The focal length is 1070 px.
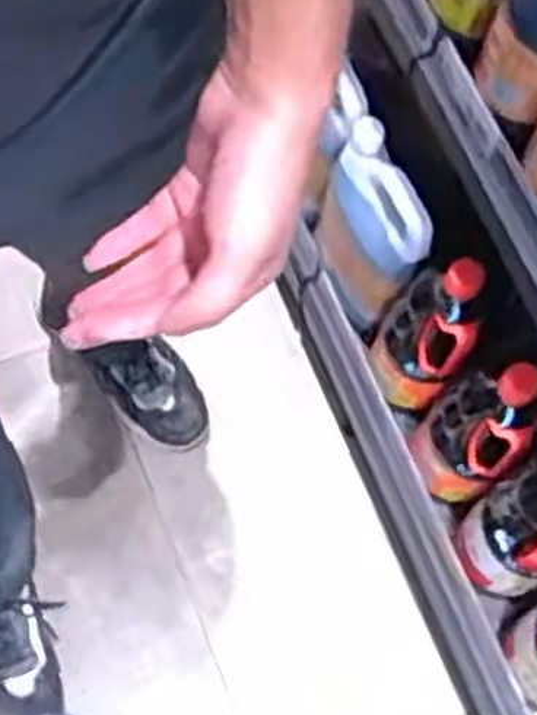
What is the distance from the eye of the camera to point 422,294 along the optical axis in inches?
41.73

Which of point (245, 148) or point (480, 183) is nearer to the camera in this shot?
point (245, 148)

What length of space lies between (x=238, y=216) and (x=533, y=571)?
0.657m

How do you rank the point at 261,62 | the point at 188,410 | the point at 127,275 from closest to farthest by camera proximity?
the point at 261,62
the point at 127,275
the point at 188,410

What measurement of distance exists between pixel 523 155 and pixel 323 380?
55.2 centimetres

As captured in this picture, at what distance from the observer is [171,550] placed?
4.114ft

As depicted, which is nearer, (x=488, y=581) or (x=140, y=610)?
(x=488, y=581)

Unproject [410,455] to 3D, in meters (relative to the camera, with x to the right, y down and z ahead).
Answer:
(0.150, 0.105, 1.140)

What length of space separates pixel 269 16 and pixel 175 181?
0.120 meters

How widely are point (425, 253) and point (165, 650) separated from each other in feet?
1.787

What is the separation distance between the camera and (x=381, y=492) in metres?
1.246

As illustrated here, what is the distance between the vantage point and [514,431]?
0.986 meters

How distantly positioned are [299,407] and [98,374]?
268 mm

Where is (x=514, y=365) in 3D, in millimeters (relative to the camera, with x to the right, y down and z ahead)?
(220, 8, 976)

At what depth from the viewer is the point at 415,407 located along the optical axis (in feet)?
3.750

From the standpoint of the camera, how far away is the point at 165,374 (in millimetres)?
1271

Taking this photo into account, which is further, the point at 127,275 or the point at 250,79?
the point at 127,275

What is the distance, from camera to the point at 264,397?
138.7 centimetres

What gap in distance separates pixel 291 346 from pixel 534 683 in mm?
530

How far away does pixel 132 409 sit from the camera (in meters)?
1.257

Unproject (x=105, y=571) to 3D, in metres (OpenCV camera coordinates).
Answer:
(-0.194, 0.255, 1.252)

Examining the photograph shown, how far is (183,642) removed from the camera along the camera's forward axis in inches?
48.25

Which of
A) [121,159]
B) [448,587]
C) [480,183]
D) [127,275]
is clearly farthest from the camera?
[448,587]
